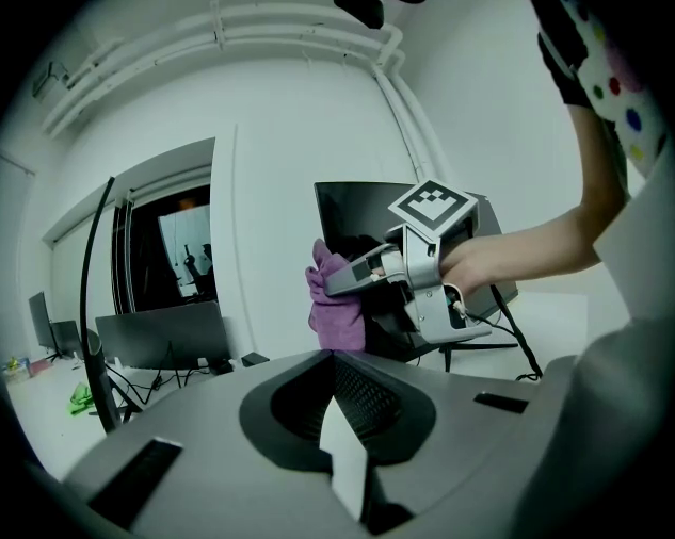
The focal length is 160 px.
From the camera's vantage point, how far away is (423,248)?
0.432 feet

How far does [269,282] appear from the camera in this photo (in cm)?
61.5

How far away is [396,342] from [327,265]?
0.187 meters

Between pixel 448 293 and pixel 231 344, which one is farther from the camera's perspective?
pixel 231 344

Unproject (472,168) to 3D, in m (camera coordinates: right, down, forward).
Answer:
(0.908, -0.678, 0.786)

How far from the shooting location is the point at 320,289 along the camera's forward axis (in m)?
0.220

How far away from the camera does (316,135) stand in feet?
2.300

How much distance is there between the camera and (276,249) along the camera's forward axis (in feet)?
2.069

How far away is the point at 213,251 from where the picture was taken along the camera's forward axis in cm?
54.4

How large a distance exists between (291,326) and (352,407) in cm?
59.8

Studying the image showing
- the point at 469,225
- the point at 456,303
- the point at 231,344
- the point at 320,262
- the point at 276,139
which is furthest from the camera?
the point at 276,139

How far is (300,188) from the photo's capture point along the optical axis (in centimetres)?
66.9

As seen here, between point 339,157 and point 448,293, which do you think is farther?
point 339,157

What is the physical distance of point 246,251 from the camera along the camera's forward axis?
1.960 feet

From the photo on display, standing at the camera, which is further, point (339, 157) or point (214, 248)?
point (339, 157)

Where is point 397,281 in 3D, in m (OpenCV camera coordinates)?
(0.063, 0.013, 0.164)

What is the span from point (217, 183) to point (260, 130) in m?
0.374

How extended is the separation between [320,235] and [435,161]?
977 mm

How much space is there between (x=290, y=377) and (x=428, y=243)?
5.57 inches

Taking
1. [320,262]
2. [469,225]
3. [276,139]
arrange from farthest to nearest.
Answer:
[276,139]
[320,262]
[469,225]

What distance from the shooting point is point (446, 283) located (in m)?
0.135

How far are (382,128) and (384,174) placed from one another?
1.265 ft

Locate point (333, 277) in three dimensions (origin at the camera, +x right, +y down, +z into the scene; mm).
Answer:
(-5, 10, 204)
